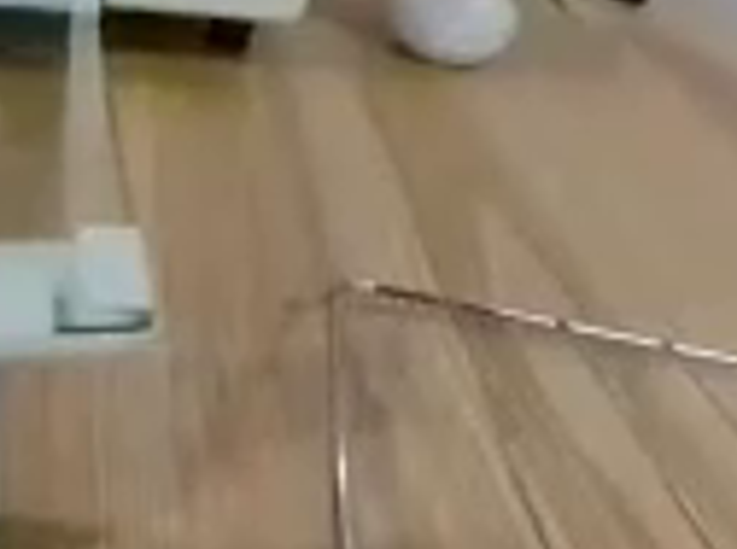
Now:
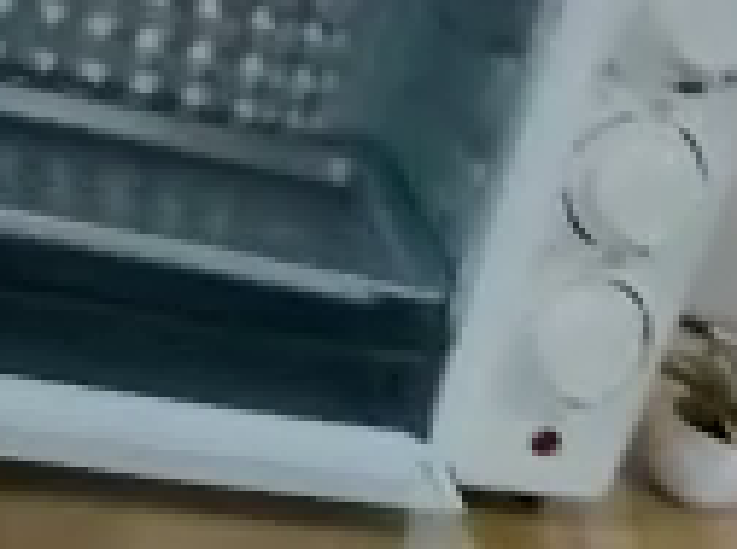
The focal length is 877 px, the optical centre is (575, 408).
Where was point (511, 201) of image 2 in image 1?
out of view
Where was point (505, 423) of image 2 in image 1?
out of view
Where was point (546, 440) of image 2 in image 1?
out of view
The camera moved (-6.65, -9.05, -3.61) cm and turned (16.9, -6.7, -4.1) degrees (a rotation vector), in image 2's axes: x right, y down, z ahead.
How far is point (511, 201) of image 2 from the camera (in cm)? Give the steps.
In image 1: out of view, so can't triangulate
Depth ≈ 29.9 cm
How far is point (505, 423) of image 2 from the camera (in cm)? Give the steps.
In image 1: out of view, so can't triangulate
Depth ≈ 33.6 cm
